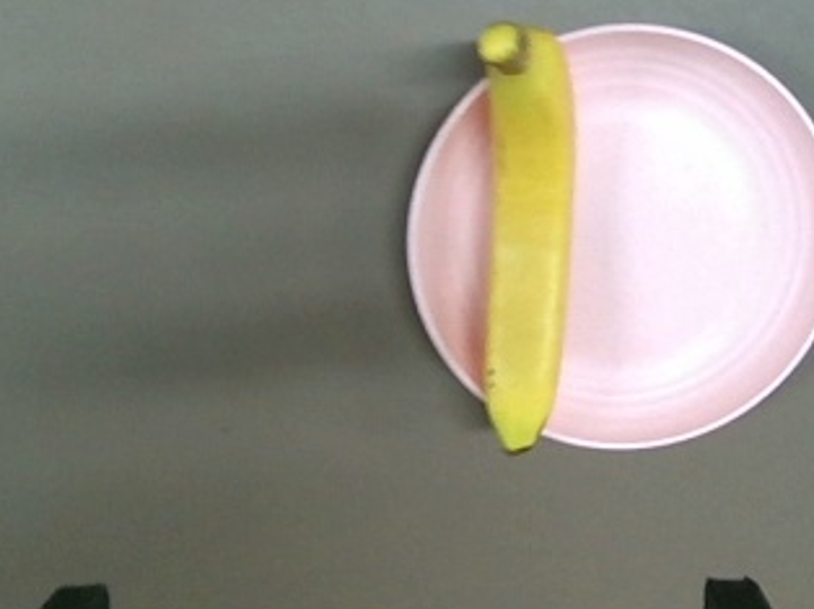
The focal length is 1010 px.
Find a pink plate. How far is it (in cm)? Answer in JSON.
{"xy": [709, 206], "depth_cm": 47.2}
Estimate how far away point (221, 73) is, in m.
0.471
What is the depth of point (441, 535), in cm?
51.5
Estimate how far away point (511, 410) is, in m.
0.452
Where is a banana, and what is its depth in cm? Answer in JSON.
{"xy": [530, 86], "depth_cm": 40.5}
